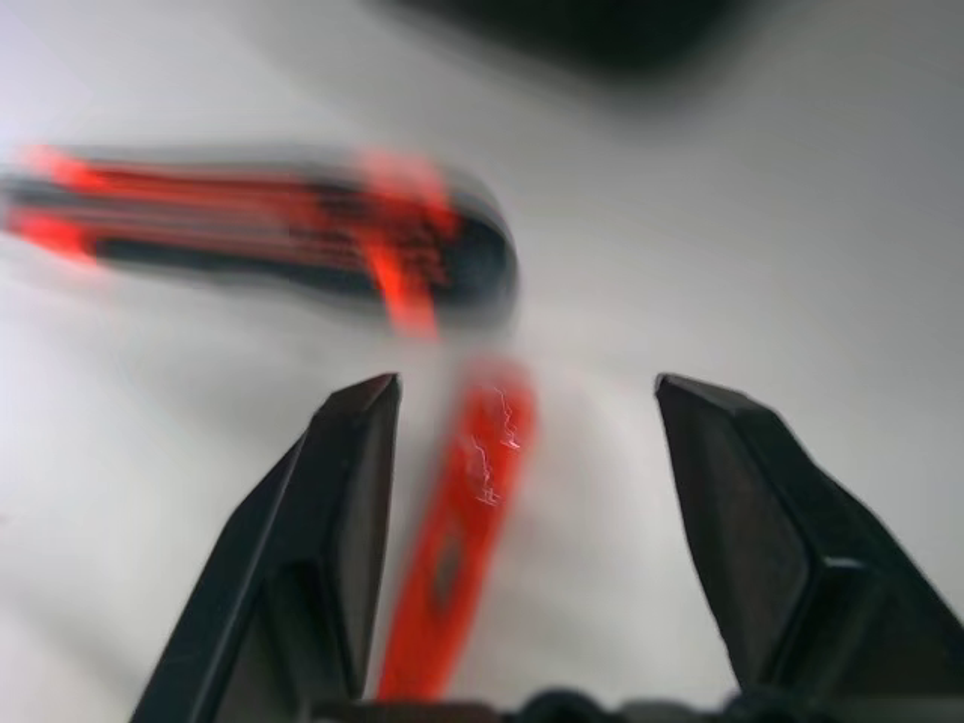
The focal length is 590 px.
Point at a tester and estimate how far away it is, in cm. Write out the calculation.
Location: (484, 475)
Endpoints: (421, 524), (493, 547)
Span in pixels = √((493 - 421)² + (547 - 524)²) = 76 px
Real span ≈ 1.7 cm
Depth = focal length · real span / span in pixels = 590 · 1.7 / 76 = 13.2 cm
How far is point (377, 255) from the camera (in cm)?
14.1
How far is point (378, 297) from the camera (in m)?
0.141
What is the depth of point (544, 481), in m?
0.134
